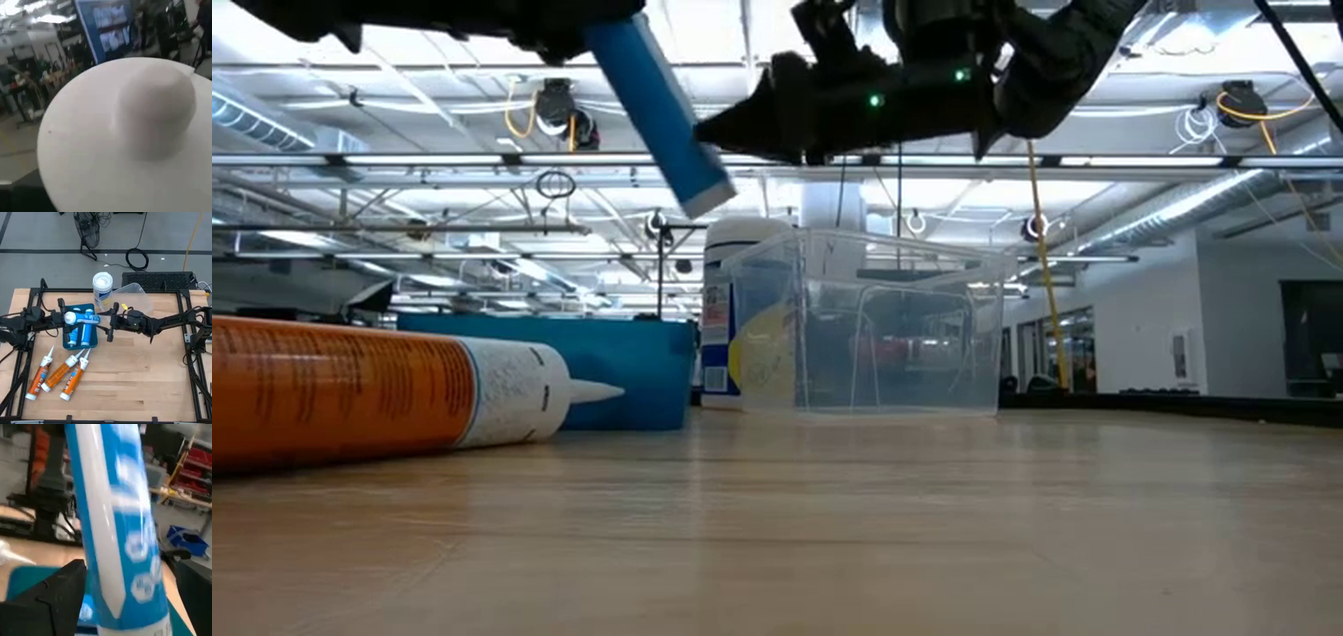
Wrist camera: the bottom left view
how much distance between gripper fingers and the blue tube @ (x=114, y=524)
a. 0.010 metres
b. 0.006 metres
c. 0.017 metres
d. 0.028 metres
d
